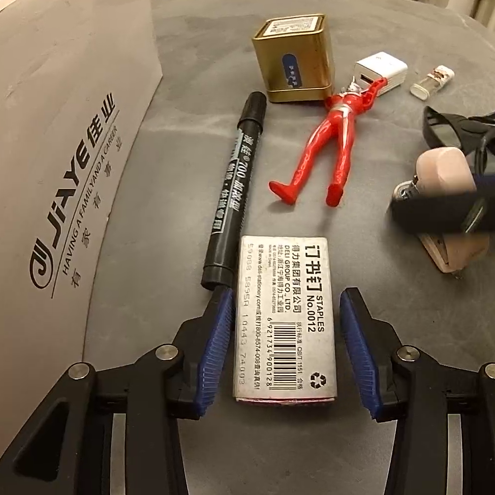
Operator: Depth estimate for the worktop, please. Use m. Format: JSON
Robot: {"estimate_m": 0.359}
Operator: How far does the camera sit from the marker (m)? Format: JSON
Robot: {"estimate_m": 0.152}
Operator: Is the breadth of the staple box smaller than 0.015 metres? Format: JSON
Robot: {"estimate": false}
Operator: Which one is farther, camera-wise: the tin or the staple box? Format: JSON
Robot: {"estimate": "tin"}
